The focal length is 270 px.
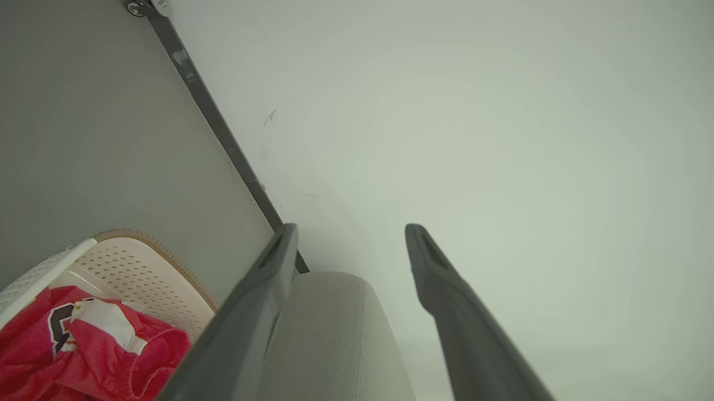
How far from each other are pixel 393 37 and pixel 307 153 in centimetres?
37.6

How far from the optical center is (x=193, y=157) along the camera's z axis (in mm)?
686

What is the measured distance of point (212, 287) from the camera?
66.8 cm

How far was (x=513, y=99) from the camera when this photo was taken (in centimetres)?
65.3

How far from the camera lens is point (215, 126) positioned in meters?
0.763

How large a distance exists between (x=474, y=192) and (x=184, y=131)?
0.814 meters

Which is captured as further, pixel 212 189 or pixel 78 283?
pixel 212 189

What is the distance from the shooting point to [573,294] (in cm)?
101.7

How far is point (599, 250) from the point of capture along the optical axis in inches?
34.43

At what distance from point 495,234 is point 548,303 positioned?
46.3 centimetres

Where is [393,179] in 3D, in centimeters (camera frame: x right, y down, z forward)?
(10.8, -10.1, 82.0)

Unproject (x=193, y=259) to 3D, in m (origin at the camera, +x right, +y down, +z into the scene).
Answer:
(-0.389, 0.114, 0.633)

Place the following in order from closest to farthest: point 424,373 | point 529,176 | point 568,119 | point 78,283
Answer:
1. point 78,283
2. point 568,119
3. point 529,176
4. point 424,373

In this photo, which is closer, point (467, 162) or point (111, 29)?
point (111, 29)

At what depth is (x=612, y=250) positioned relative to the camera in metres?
0.867

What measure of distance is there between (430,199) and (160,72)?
2.588ft

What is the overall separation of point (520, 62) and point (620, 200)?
0.523 meters

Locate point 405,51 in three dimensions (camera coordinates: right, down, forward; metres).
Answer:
(0.111, -0.377, 0.625)

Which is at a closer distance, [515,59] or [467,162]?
[515,59]

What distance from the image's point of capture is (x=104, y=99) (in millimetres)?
486

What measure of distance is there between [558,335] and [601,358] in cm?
34.1

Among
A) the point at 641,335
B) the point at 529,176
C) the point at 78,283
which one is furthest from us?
the point at 641,335

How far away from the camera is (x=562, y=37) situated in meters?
0.563
